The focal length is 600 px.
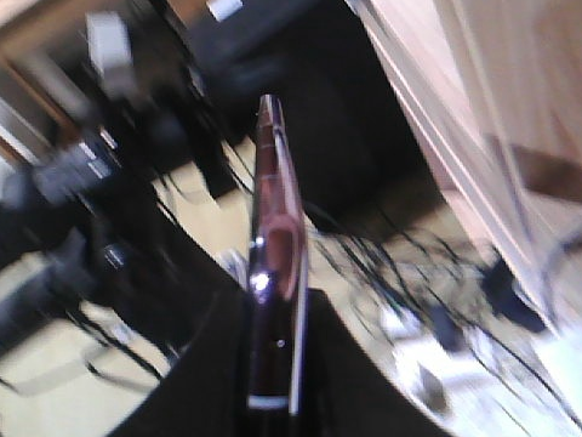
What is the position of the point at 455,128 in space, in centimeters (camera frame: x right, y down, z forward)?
(17.1, -9.4, 63.0)

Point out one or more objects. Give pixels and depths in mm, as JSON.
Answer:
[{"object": "phone", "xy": [279, 240], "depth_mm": 104}]

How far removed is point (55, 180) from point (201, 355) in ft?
1.36

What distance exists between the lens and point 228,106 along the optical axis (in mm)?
484

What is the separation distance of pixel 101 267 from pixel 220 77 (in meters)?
0.18

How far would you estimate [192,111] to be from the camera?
0.47m

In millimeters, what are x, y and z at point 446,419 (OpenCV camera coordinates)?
(303, 391, 1221)

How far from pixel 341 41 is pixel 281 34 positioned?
138mm

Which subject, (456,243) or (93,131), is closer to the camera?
(93,131)

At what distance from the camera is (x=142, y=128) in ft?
1.51

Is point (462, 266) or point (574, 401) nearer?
point (574, 401)

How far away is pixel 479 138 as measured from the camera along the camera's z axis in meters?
0.55

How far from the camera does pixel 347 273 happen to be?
1.53 metres

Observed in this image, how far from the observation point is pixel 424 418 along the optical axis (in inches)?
3.04

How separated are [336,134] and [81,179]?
100.4 centimetres

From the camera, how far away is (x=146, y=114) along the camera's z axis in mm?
457

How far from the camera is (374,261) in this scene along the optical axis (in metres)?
1.51

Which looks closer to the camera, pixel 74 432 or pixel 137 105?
pixel 137 105
